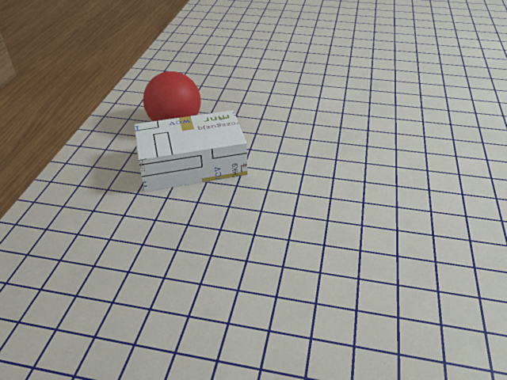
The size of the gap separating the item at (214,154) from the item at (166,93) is 19 mm.
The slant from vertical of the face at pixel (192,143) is 90 degrees.
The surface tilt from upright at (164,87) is 56 degrees.
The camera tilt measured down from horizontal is 41 degrees.
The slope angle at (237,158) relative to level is 90 degrees.
